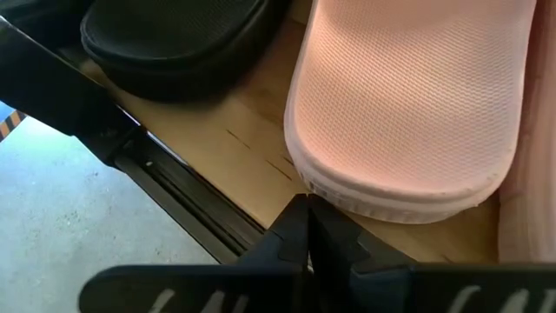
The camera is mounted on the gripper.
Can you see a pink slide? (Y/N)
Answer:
Y.
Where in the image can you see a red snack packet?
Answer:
This image doesn't seem to have a red snack packet in it.
